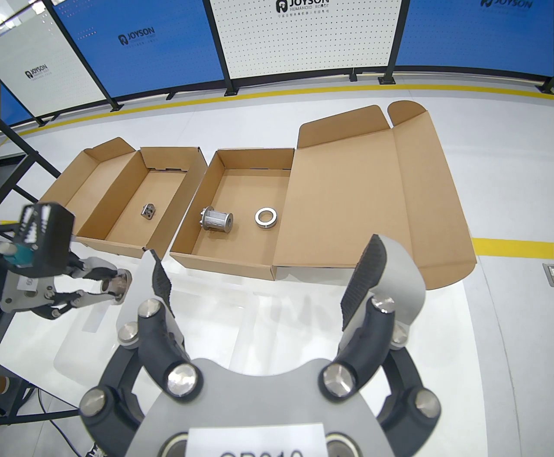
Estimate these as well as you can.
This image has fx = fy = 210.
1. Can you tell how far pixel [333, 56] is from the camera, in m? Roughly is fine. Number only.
1.22
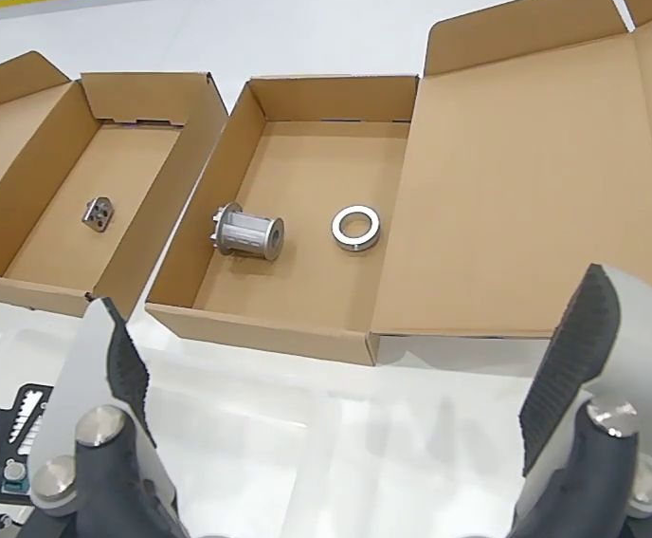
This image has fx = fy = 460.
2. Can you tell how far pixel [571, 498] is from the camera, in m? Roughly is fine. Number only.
0.07
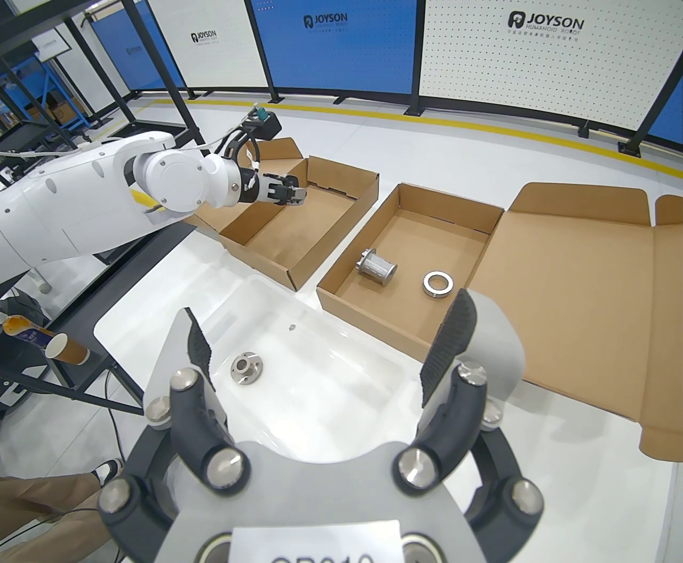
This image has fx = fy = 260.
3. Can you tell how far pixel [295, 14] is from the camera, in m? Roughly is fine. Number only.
1.44
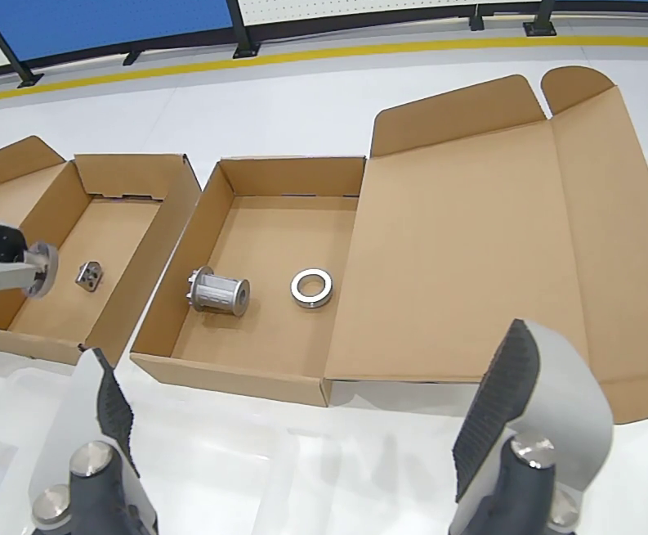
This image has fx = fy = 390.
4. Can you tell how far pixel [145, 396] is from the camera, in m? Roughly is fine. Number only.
0.43
